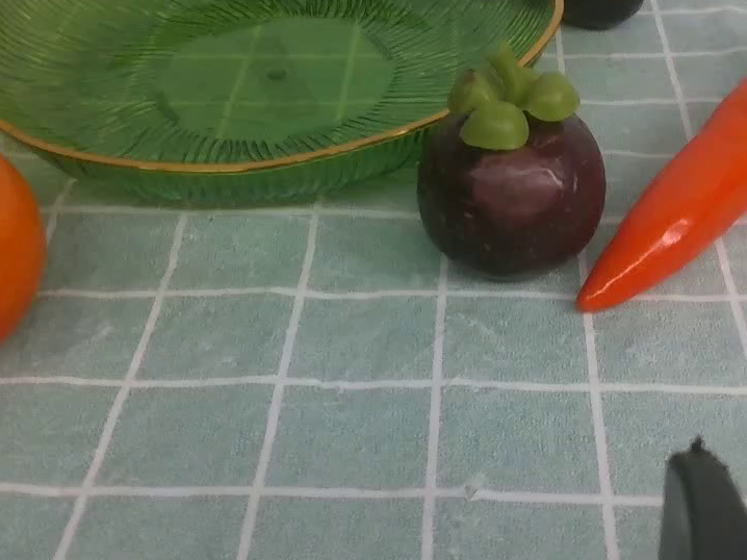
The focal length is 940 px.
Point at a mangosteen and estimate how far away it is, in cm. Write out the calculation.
Pixel: (513, 186)
Opposite edges: (471, 271), (562, 74)
Size in pixels = √((562 - 471)² + (271 - 74)²) = 217 px
Actual size ≈ 6.8 cm
Distance = focal length × actual size / size in pixels = 940 × 6.8 / 217 = 29.5 cm
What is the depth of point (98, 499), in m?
0.26
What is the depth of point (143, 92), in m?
0.42
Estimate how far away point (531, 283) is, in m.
0.32
